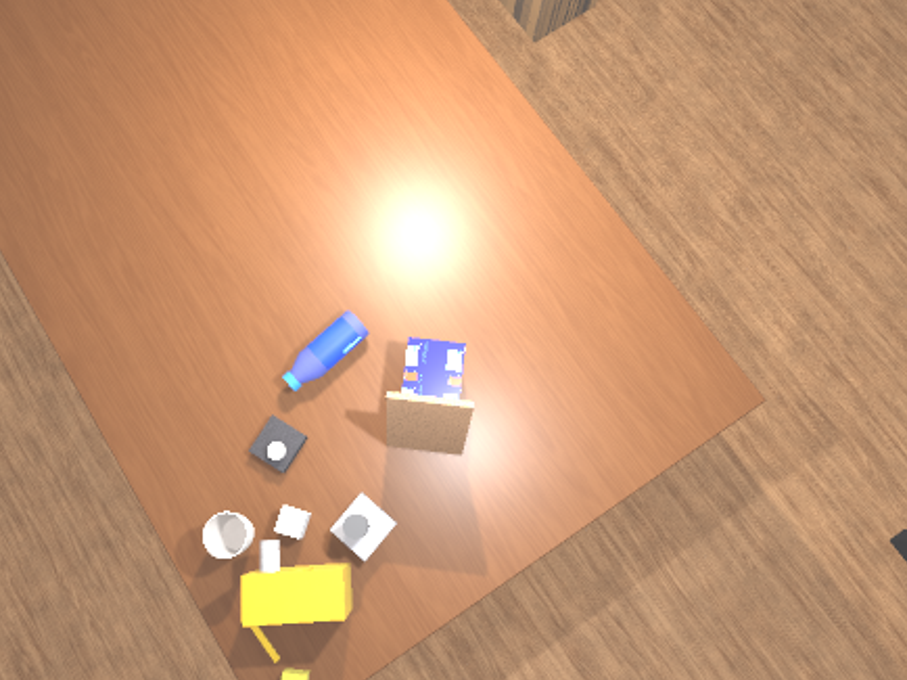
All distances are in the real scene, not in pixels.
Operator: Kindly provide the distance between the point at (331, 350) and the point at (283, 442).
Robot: around 15 centimeters
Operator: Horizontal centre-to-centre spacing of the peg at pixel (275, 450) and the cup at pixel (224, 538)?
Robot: around 13 centimeters
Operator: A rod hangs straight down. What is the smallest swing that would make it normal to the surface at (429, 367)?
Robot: around 0°
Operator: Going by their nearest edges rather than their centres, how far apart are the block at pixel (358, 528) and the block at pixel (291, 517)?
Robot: around 4 centimeters
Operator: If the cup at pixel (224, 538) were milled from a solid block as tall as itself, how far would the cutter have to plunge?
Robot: around 6 centimeters
